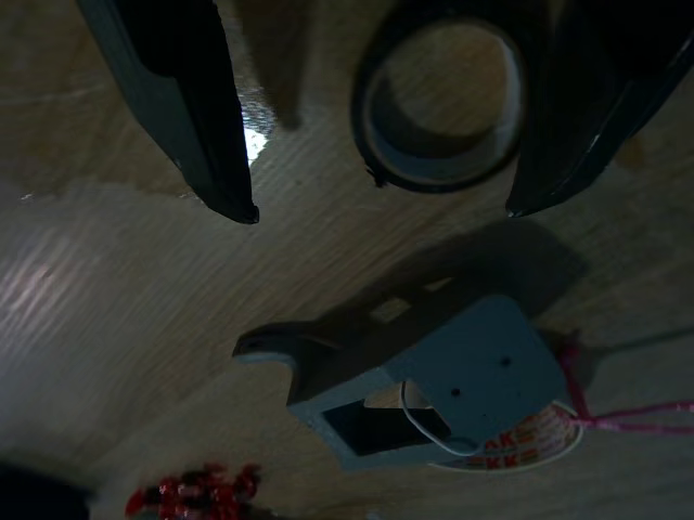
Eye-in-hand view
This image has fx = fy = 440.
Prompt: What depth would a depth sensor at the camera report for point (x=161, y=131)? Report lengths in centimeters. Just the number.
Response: 7.3

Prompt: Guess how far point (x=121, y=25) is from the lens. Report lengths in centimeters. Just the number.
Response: 6.0

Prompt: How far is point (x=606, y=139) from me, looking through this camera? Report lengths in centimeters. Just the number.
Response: 7.5

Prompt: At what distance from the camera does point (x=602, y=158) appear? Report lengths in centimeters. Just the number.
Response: 7.9

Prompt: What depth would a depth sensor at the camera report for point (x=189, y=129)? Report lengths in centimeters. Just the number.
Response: 7.2

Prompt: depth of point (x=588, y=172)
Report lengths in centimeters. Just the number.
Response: 8.3

